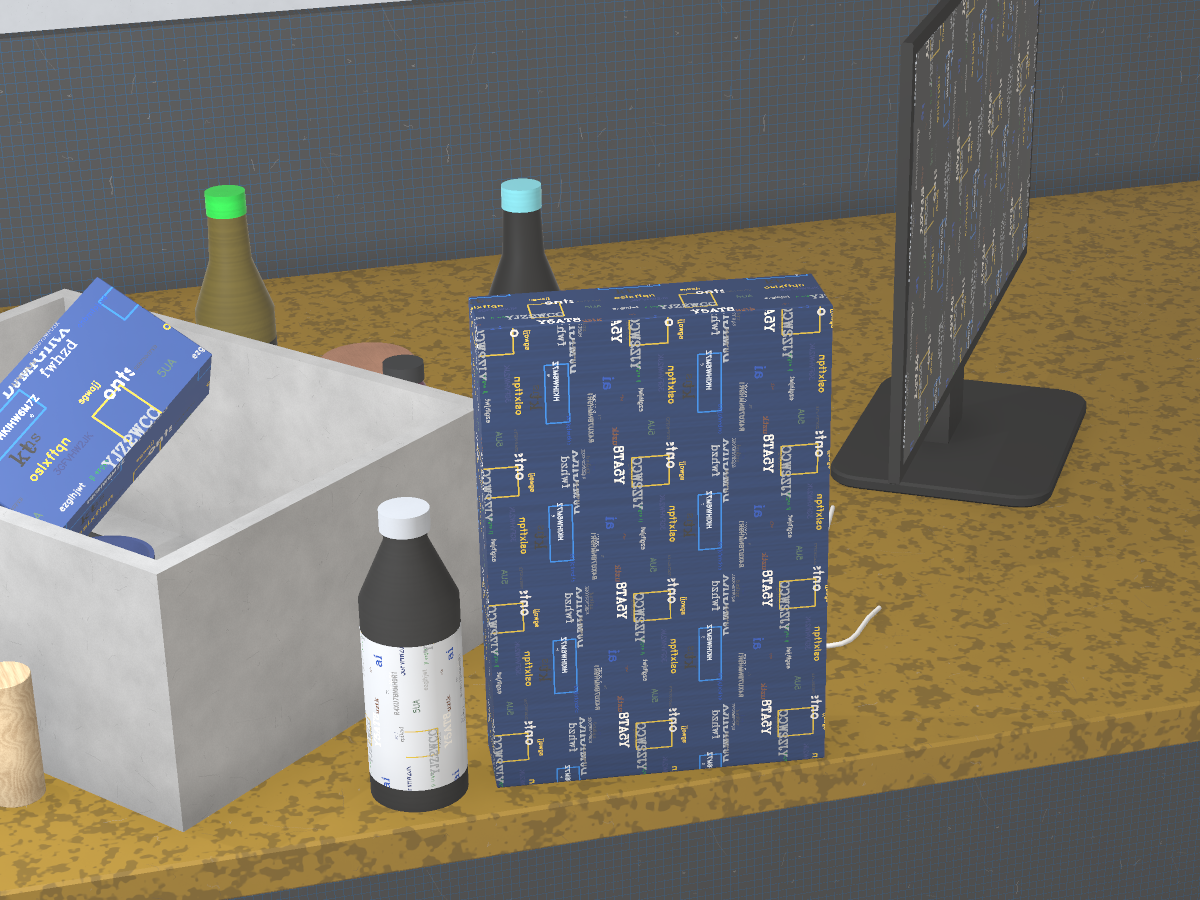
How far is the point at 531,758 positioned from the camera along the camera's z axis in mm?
1485

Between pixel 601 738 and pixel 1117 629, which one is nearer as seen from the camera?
pixel 601 738

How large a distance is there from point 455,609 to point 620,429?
0.14 metres

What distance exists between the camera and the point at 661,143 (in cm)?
238.9

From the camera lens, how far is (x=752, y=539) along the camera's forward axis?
56.96 inches

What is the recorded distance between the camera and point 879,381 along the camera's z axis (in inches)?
81.59

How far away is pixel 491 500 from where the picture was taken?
1413 mm

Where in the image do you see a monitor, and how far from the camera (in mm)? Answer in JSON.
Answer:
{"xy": [961, 272], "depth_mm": 1838}

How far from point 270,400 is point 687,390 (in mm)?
415

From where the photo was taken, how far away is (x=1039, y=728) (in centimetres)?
154.4

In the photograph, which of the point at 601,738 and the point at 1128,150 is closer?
the point at 601,738

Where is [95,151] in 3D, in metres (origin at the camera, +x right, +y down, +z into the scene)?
(-0.461, -0.273, 2.248)

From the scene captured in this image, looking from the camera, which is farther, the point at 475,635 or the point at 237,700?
the point at 475,635

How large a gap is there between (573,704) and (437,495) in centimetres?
18.6

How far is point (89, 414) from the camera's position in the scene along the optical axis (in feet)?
5.30

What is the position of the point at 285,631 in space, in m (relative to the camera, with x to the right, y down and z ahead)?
(-0.190, 0.110, 1.488)

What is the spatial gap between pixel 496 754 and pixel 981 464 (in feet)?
1.86

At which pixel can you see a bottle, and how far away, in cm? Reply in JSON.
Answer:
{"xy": [412, 667], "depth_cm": 142.8}

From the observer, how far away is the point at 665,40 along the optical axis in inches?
92.48
